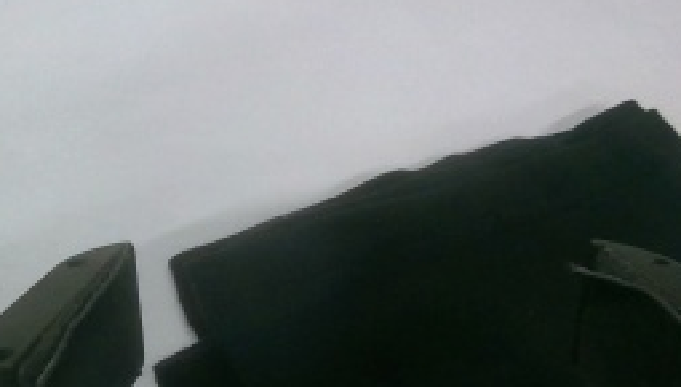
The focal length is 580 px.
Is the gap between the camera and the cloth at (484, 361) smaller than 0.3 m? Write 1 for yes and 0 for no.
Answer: 1
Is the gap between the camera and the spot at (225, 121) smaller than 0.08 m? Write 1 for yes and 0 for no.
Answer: 0
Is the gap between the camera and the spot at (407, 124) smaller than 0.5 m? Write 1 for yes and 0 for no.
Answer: 1
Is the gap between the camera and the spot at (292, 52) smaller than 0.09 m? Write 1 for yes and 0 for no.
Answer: 0
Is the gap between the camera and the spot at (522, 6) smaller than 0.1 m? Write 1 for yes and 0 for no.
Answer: 0
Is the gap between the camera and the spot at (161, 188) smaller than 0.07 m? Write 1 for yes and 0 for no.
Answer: 0
